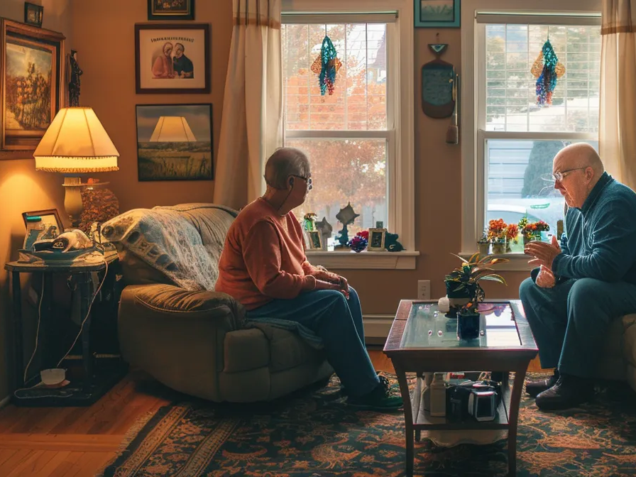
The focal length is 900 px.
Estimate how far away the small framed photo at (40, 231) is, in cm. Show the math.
Edge pixels: (24, 229), (64, 229)
Real span ~ 19.2 cm
Apparent span = 64 - 24 = 40 px
Distance from the camera = focal length * real span / apparent span = 900 * 19.2 / 40 = 432.0 cm
